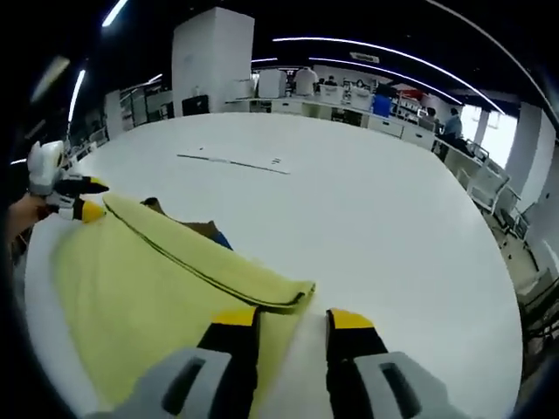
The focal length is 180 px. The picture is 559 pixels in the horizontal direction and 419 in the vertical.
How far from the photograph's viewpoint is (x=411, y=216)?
0.729ft

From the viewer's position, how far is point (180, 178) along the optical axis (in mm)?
270

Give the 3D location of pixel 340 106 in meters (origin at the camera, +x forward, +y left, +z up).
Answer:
(1.660, -0.563, 1.292)

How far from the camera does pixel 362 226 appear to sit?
20.1 cm

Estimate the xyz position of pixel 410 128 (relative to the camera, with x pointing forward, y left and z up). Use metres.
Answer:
(1.470, -1.320, 1.030)

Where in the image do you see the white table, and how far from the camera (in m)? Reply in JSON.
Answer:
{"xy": [367, 209], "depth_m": 0.227}

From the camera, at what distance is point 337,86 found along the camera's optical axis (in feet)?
5.106

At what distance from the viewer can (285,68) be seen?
3.977 metres

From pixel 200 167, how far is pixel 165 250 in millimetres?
214

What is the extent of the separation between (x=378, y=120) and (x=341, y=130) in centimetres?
146.6

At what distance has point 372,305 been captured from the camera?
0.128 metres

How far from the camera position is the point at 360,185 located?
275 mm

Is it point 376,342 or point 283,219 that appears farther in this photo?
point 283,219

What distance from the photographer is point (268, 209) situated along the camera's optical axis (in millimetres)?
214

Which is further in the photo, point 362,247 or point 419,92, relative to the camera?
point 419,92

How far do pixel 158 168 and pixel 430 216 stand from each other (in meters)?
0.516

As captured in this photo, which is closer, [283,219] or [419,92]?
[283,219]

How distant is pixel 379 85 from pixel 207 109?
4.776 metres
